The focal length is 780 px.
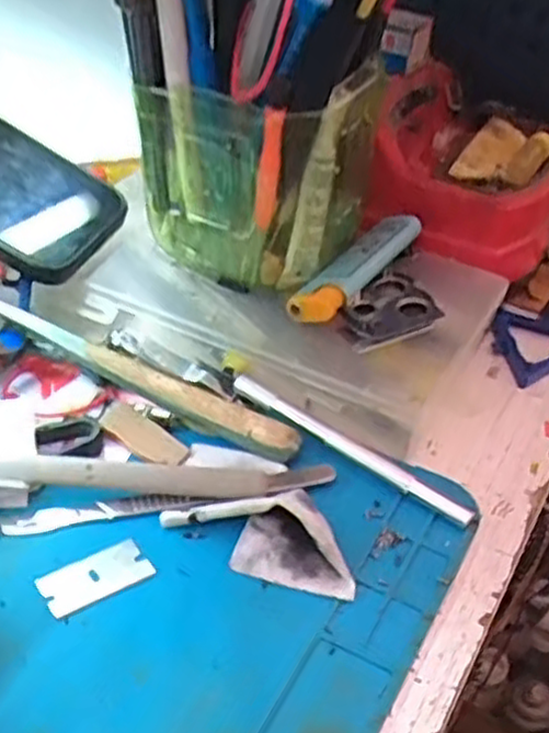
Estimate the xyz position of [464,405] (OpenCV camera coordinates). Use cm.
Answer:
(8.4, 2.0, 35.6)

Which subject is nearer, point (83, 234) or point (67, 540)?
point (67, 540)

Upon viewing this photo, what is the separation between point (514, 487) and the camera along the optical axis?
320 mm

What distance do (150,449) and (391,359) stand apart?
0.11 metres

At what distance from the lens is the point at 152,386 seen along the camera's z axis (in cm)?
32.2

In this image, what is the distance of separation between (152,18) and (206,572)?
0.641 feet

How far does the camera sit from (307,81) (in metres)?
0.30

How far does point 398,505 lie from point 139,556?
103 millimetres

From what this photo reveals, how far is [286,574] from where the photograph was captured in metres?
0.27

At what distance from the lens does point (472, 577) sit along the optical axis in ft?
0.93

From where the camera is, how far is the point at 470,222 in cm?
37.9

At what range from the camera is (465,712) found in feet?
3.19

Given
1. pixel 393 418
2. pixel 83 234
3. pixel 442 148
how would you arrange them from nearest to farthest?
pixel 393 418 < pixel 83 234 < pixel 442 148

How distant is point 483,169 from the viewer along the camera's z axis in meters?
0.40

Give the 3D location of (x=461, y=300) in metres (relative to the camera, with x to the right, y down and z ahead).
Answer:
(0.086, -0.026, 0.381)

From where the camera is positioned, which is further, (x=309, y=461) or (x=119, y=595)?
(x=309, y=461)

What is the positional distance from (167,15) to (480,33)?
19.4 cm

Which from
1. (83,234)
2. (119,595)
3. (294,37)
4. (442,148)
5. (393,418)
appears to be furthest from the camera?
(442,148)

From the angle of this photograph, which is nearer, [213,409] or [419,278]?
[213,409]

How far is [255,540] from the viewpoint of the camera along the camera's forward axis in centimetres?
28.2

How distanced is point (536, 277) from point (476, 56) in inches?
4.55

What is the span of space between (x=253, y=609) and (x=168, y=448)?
84 millimetres

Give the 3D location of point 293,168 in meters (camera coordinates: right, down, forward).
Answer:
(0.006, -0.070, 0.324)
